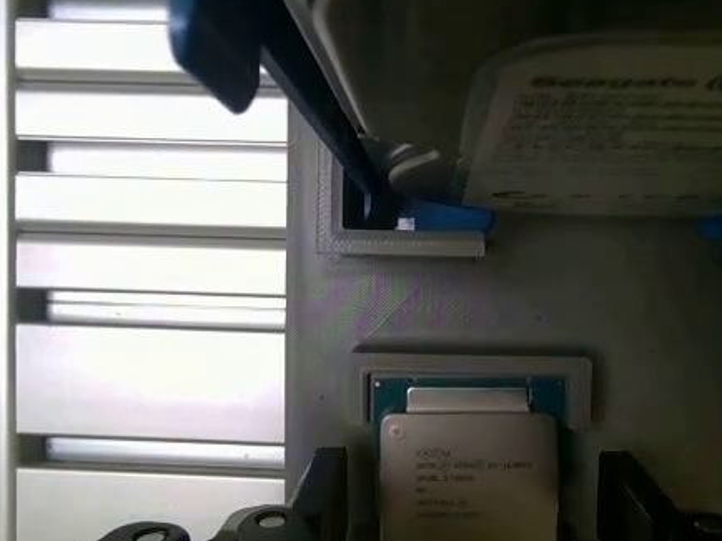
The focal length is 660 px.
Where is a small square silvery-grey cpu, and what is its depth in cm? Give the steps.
Position in the image: (469, 481)
Edges: (380, 491), (558, 491)
Size in the image = 558 − 380 = 178 px
Real size ≈ 4.2 cm
Distance from the camera = focal length × real size ÷ size in the image = 660 × 4.2 ÷ 178 = 15.6 cm
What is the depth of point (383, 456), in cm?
15.5
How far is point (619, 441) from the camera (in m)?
0.17
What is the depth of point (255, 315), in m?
0.17
